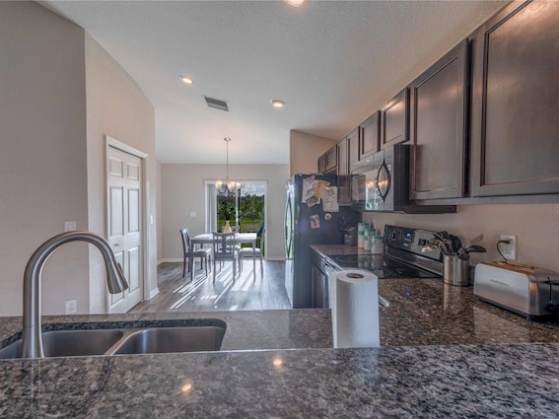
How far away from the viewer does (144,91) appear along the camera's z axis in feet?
11.4

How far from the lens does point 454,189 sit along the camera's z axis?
116cm

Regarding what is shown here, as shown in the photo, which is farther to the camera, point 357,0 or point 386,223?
point 386,223

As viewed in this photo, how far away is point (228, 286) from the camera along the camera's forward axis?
4.21 m

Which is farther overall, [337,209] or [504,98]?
[337,209]

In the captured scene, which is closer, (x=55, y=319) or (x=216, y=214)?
(x=55, y=319)

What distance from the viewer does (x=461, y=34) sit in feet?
4.94

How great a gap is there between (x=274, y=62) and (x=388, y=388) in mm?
2364

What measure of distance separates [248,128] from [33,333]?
4.03 meters

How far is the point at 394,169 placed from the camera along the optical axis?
1587 mm

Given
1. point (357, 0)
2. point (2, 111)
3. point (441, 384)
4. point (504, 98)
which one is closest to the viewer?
point (441, 384)

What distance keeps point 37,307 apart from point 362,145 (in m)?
2.26

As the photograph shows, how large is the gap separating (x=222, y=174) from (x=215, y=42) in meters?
4.32

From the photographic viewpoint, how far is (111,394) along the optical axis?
46 cm

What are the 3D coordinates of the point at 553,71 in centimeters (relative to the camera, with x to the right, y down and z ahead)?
(79, -40, 78)

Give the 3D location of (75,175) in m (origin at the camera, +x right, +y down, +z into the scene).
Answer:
(-1.83, -0.30, 2.31)

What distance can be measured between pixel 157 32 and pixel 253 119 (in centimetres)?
181

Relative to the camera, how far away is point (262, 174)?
6.33 m

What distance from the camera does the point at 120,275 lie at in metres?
0.71

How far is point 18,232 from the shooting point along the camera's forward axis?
211 cm

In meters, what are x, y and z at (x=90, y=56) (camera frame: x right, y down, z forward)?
(-1.76, -1.42, 2.41)

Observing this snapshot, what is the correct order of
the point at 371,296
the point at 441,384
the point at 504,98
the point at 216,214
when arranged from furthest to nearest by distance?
the point at 216,214
the point at 504,98
the point at 371,296
the point at 441,384

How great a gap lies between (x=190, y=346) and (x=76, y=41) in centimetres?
282
